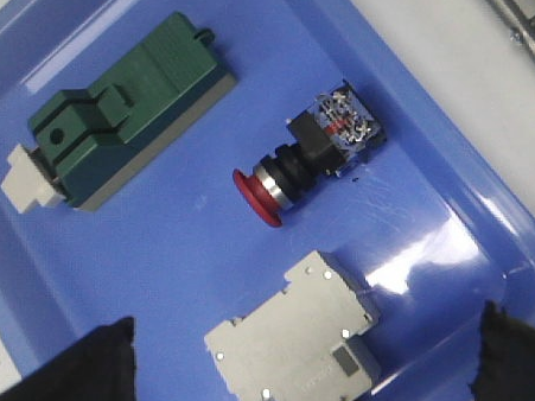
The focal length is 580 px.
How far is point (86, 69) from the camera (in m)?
0.360
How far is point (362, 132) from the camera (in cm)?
28.4
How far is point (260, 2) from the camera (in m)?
0.335
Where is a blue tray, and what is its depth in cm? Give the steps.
Pixel: (176, 254)
Endpoints: (13, 358), (411, 76)
Apparent size = sqrt((411 - 13)^2 + (358 - 76)^2) = 488 px
Real size: about 26.1 cm
Depth = focal length * real size / apparent size = 580 * 26.1 / 488 = 31.0 cm
